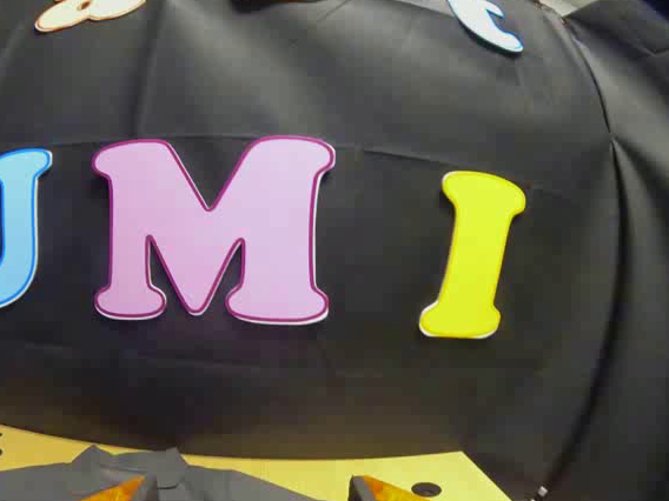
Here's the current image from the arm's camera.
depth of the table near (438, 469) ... 23.9 inches
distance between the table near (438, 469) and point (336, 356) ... 14.0 inches
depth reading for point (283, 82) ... 21.4 inches
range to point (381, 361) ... 23.4 inches
